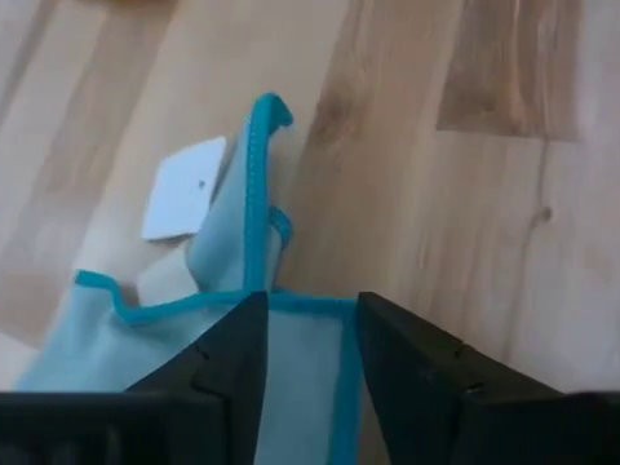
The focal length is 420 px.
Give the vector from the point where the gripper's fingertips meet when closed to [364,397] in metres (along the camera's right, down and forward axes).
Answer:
(0.015, 0.028, 0.013)

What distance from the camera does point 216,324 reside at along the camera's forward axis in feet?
0.267

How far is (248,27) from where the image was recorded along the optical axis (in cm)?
18.3

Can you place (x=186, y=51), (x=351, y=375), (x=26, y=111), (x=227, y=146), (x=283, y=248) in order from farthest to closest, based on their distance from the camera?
(x=26, y=111) → (x=186, y=51) → (x=227, y=146) → (x=283, y=248) → (x=351, y=375)

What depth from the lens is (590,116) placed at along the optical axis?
133mm

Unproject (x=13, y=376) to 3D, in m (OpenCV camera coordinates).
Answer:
(-0.122, 0.060, 0.162)

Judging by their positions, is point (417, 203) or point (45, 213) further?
point (45, 213)

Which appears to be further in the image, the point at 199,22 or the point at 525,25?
the point at 199,22

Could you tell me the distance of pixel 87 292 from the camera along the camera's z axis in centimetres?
15.4

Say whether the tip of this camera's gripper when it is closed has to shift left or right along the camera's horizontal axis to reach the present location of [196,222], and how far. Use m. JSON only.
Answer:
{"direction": "left", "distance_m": 0.044}

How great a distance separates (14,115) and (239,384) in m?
0.224

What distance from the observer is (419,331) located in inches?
3.36

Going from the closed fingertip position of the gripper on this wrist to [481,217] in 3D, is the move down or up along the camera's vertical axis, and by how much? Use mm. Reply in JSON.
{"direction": "up", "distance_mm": 24}

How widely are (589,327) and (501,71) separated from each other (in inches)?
3.31

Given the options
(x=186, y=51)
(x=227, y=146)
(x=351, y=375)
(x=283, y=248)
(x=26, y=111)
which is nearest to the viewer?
(x=351, y=375)

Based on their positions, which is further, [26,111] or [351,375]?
[26,111]

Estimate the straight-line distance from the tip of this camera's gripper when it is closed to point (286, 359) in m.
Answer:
0.026

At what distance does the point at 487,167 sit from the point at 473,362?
0.270 ft

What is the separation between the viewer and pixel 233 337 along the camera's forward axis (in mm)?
77

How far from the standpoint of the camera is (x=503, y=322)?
12.2cm

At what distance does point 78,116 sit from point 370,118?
143 millimetres

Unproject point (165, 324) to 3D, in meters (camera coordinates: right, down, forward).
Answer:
(-0.049, 0.031, 0.139)

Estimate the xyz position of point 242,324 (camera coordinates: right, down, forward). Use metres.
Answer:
(-0.014, 0.018, 0.083)

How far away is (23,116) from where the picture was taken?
20.9cm

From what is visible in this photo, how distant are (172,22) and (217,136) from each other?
0.075 metres

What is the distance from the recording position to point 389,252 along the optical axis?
137 millimetres

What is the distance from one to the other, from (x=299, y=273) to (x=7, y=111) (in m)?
0.195
